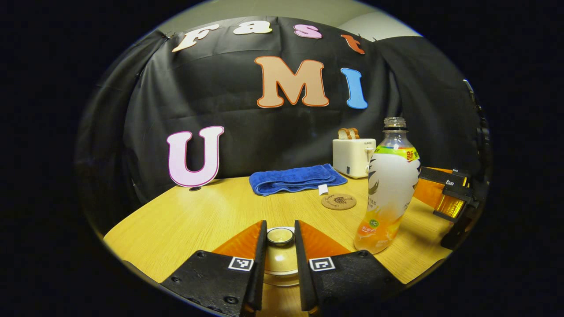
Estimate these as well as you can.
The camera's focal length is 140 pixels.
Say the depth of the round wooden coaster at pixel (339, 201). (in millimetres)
Approximately 329 millimetres.
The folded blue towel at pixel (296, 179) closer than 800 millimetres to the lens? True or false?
True.
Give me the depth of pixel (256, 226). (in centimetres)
13.8 centimetres or so.
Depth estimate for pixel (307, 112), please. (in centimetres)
It's roughly 64.3 centimetres from the lens.
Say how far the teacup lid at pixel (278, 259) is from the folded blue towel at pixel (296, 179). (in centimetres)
Roughly 37.1 centimetres in a straight line.
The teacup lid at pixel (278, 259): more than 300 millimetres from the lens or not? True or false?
False.
